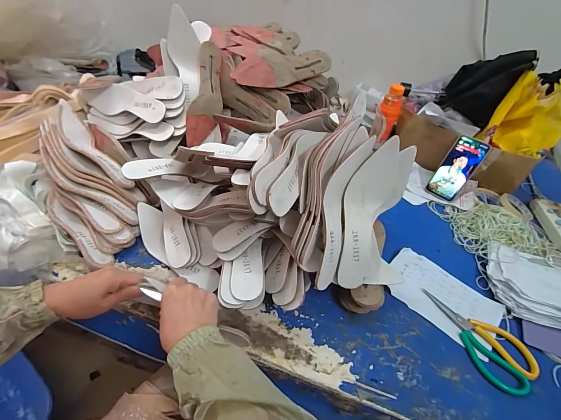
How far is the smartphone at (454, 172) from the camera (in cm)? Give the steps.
Edges: (477, 139), (438, 198)
Physical size across the view ≈ 18.4 cm
Apparent size = √((477 - 438)² + (198 - 139)²) = 71 px
Focal length ≈ 270 px
Distance = focal length × physical size / apparent size = 270 × 18.4 / 71 = 70.0 cm
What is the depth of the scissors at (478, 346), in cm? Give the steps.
Edges: (422, 288), (528, 393)
Physical size across the view ≈ 26.1 cm
Apparent size = √((528 - 422)² + (393 - 288)²) = 149 px
Distance = focal length × physical size / apparent size = 270 × 26.1 / 149 = 47.3 cm
